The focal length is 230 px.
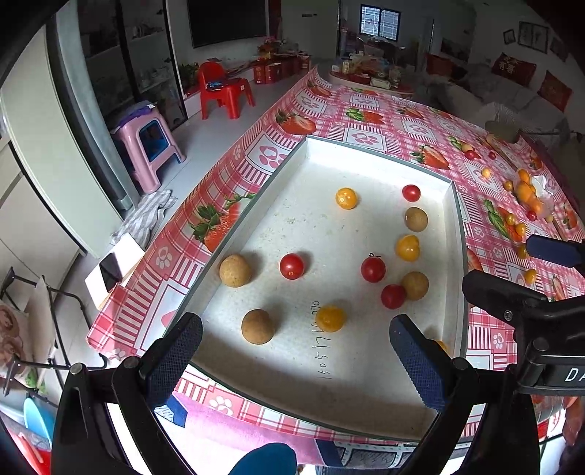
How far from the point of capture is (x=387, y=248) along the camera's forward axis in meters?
0.209

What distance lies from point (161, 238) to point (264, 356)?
0.120 m

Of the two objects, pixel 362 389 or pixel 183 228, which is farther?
pixel 183 228

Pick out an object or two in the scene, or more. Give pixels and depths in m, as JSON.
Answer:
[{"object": "shallow white tray", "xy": [453, 234], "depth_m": 0.200}, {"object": "red chair", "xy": [225, 89], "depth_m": 1.424}, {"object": "pink stool", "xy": [148, 146], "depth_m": 1.026}]

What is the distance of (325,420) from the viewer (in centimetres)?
12.5

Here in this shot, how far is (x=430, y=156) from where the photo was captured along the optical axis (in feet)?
1.070

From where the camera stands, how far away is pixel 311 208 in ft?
0.782

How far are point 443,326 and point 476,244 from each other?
5.31 inches

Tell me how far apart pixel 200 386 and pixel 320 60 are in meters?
4.715

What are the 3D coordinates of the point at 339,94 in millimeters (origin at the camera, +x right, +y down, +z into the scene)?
(123, -426, 502)

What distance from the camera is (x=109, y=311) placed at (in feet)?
0.366

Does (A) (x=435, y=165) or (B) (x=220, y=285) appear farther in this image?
(A) (x=435, y=165)

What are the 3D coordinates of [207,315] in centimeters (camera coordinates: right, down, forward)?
(-7.2, 5.4, 17.1)

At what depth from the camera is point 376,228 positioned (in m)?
0.223

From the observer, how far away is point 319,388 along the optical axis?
138 millimetres

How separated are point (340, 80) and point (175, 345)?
1.902 metres

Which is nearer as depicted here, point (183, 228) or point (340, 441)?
point (340, 441)

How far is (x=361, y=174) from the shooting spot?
276mm
